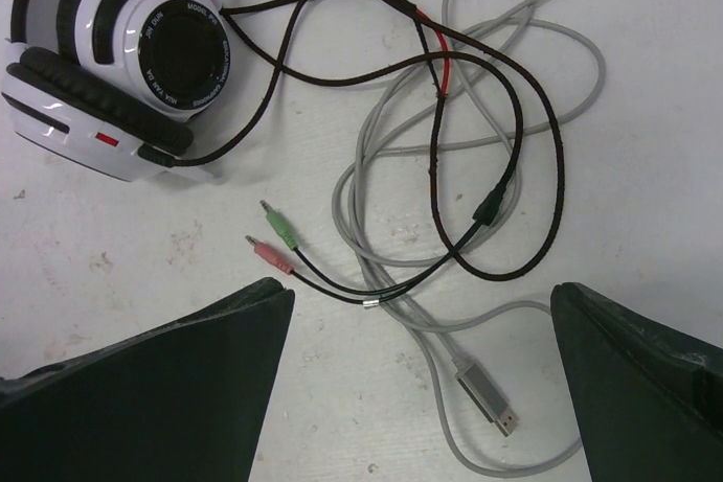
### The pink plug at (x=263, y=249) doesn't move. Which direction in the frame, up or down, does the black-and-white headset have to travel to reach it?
down

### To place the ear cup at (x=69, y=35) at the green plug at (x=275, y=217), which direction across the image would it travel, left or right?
right

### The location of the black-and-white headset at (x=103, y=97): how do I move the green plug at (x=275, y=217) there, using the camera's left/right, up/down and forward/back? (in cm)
left 7.6, then up 6.5, then back 6.3

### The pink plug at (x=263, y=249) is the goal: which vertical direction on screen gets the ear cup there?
down

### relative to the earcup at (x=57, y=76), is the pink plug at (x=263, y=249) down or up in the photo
down

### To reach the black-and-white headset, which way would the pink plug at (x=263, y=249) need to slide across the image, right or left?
left

